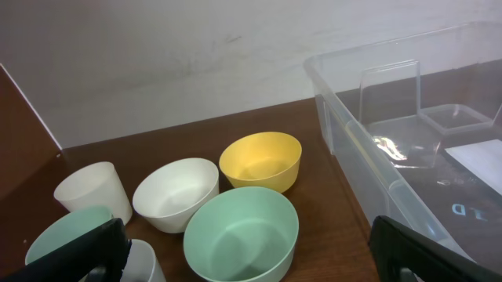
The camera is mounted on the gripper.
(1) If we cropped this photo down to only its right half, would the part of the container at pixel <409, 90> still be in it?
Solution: yes
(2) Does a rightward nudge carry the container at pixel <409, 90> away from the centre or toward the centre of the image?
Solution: away from the centre
